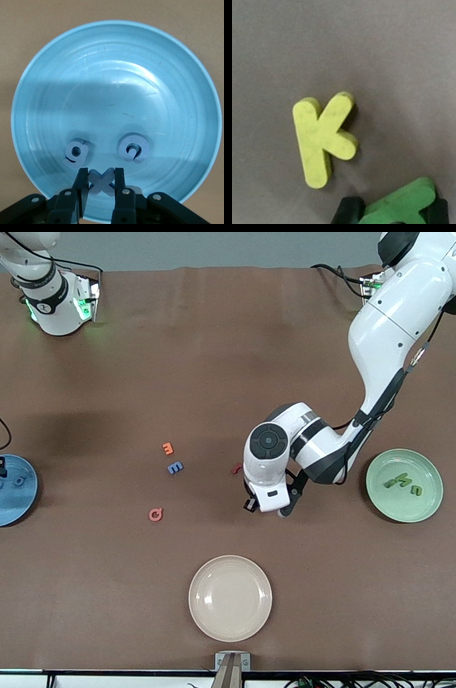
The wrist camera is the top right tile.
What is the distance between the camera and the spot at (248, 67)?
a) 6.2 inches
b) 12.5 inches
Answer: a)
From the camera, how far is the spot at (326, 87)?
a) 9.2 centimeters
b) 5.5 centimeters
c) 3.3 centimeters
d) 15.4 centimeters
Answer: d)
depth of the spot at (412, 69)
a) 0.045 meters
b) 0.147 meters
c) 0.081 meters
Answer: b)
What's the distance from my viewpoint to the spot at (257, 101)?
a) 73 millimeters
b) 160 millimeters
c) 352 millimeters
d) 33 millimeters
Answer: b)
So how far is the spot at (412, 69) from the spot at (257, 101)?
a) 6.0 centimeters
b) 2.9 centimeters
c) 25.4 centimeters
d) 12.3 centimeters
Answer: a)
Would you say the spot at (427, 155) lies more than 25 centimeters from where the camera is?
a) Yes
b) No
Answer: b)
